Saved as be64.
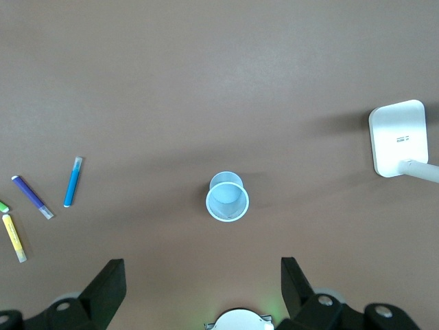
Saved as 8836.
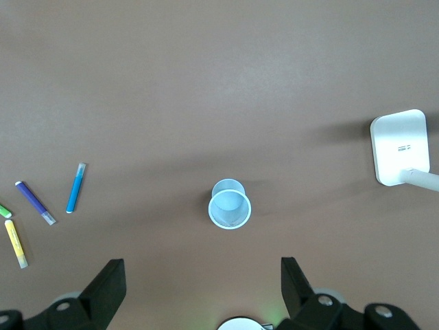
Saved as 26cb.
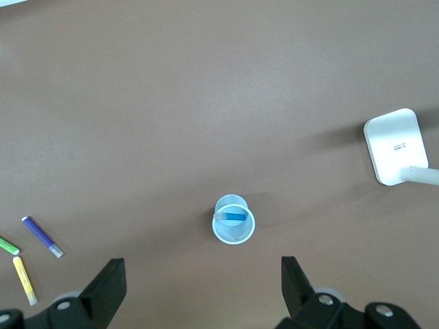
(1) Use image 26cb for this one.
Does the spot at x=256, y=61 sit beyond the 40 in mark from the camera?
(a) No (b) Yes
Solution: a
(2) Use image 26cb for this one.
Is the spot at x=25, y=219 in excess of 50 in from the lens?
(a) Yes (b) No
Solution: b
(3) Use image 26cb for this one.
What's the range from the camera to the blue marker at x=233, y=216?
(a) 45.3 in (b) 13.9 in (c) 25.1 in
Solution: c
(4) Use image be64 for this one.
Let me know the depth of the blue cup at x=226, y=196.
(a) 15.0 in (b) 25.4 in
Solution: b
